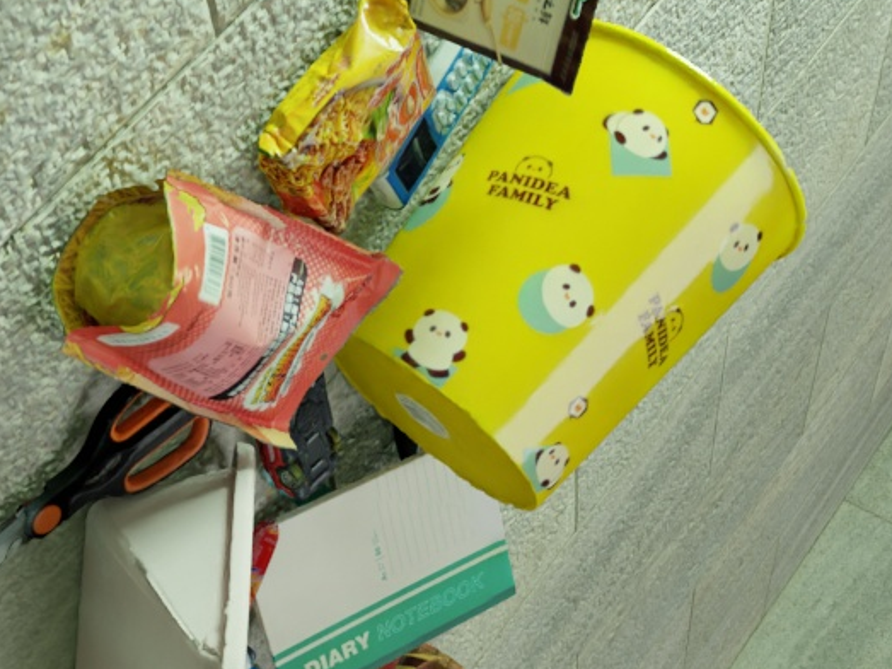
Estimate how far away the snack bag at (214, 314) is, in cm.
84.0
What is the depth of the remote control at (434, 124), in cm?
99.6
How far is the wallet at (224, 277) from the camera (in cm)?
87.9
